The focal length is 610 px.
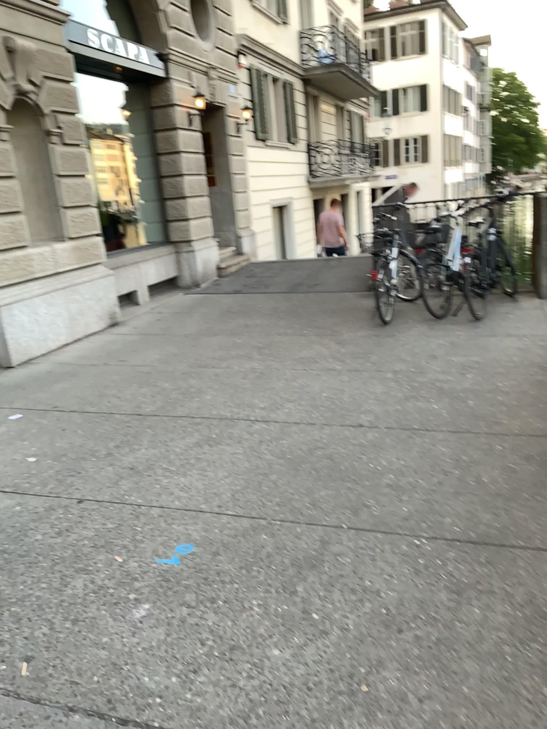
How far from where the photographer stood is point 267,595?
224 cm

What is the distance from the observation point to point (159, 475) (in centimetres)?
324

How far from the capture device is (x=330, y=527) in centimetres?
265

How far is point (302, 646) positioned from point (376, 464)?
1.36 metres

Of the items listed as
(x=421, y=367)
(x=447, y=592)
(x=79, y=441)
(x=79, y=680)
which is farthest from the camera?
(x=421, y=367)

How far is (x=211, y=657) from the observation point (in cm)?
196

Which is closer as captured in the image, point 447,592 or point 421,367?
point 447,592

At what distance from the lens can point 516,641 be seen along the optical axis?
1.95 metres

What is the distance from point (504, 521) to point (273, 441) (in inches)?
55.3

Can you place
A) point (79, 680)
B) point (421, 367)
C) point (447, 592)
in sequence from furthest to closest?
point (421, 367) > point (447, 592) > point (79, 680)

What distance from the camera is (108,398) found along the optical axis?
179 inches

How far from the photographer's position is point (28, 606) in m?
2.26

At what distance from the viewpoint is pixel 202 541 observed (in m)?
2.60

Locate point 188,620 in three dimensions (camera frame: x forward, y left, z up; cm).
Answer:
(213, 30, -91)

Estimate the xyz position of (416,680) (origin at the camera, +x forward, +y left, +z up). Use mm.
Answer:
(1816, -421, -949)

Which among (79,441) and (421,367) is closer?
(79,441)

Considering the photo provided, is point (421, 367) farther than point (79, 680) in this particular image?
Yes

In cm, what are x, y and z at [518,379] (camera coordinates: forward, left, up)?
(431, -173, -12)

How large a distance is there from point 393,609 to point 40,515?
1721 mm

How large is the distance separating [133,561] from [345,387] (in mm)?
2272

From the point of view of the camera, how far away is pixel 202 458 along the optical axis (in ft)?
11.2

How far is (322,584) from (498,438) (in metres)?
1.60

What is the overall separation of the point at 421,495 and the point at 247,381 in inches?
82.3
